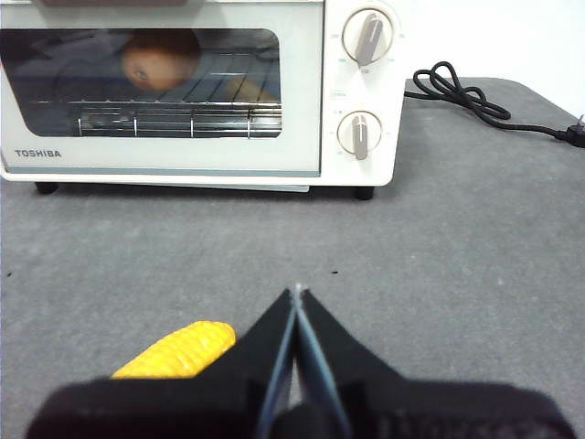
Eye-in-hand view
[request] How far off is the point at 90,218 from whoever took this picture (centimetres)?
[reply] 38 centimetres
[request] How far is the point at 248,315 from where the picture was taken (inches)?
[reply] 11 inches
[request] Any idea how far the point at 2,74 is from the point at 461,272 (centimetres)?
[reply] 40 centimetres
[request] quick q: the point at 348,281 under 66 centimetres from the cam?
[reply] yes
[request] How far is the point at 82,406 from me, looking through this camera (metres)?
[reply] 0.05 metres
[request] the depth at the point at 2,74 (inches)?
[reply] 13 inches
